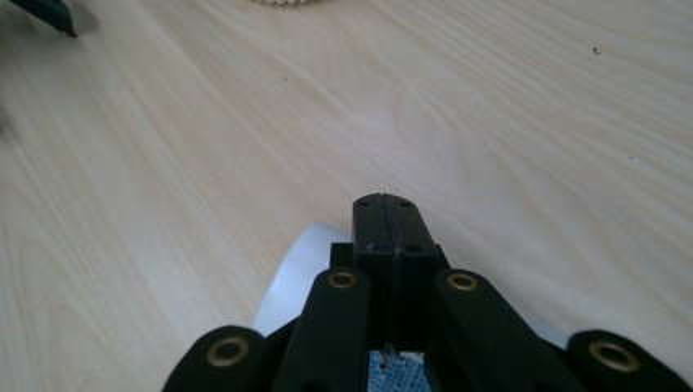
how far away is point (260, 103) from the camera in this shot About 19.0 centimeters.
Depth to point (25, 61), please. Point (25, 61) sits about 23.1 centimeters away.
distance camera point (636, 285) Close to 13.0 centimeters.
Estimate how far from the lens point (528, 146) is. I'd estimate 15.9 centimeters.
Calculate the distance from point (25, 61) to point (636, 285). About 35.4 centimeters apart.
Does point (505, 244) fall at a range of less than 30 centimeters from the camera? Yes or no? Yes.
